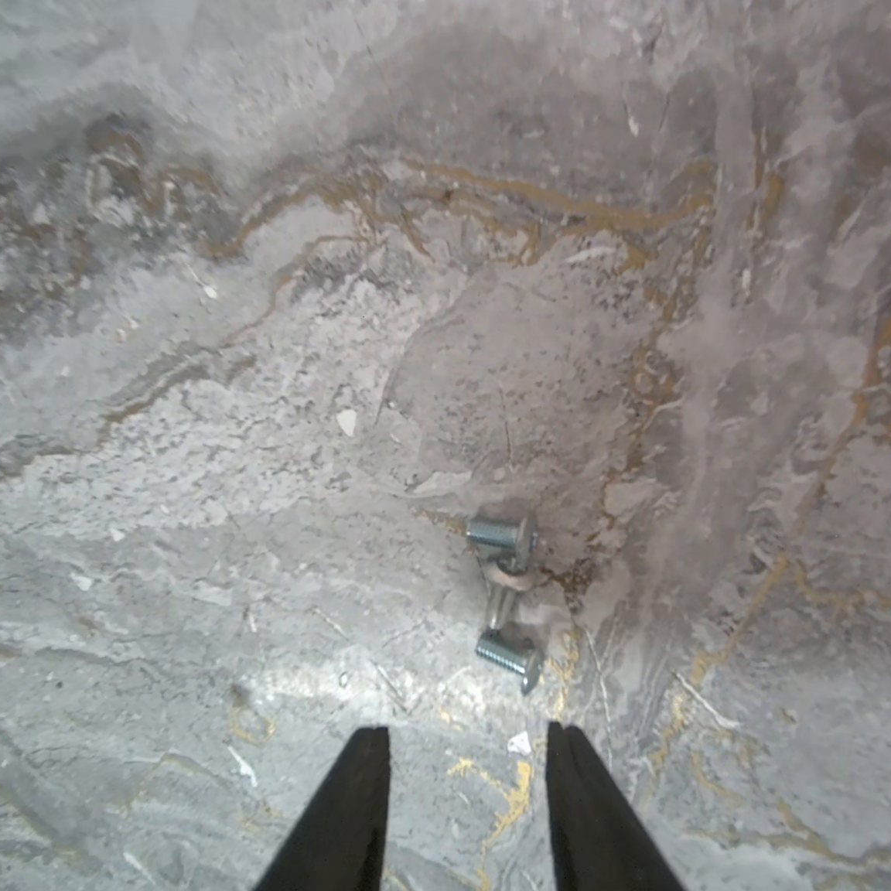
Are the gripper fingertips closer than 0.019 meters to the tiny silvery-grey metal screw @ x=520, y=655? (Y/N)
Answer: N
